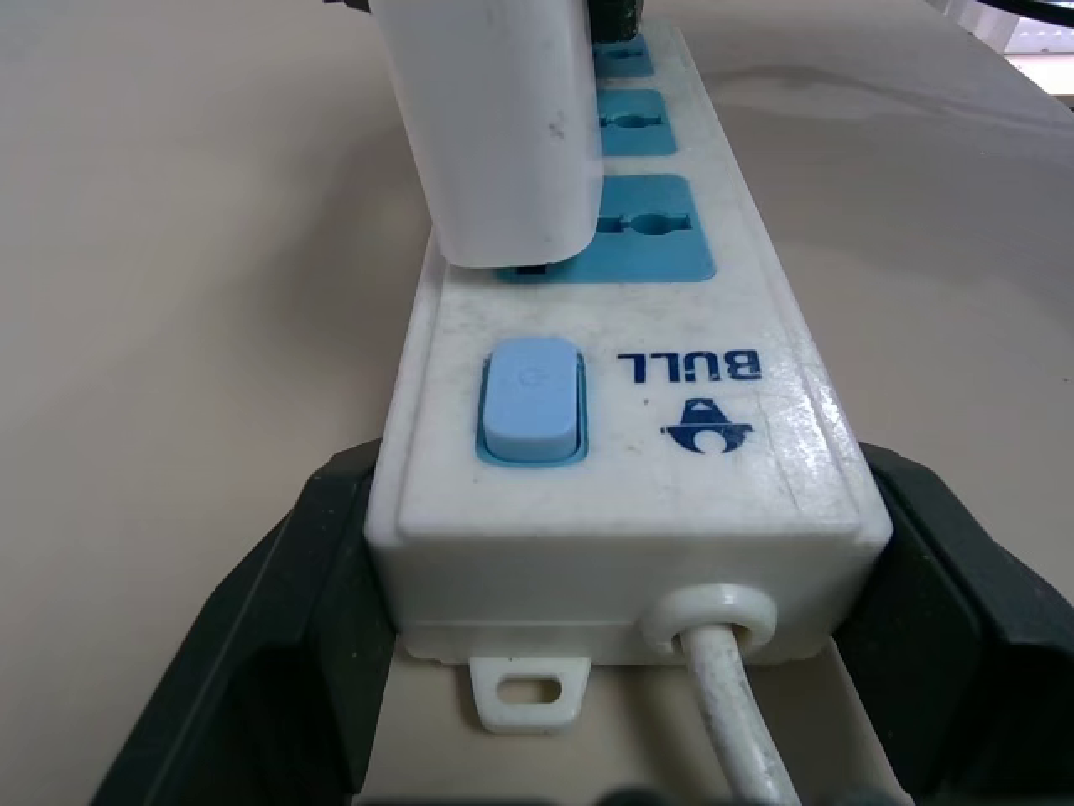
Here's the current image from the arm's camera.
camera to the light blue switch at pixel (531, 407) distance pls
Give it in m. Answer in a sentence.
Along the camera's viewing axis, the light blue switch at pixel (531, 407) is 0.08 metres out.
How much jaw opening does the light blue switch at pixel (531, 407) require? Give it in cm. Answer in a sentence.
The span of the light blue switch at pixel (531, 407) from edge to edge is 1 centimetre.
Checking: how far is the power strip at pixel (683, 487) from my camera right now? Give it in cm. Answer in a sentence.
The power strip at pixel (683, 487) sits 7 centimetres from the camera.
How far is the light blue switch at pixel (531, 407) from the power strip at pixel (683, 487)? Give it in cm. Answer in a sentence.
distance from the light blue switch at pixel (531, 407) to the power strip at pixel (683, 487) is roughly 2 centimetres
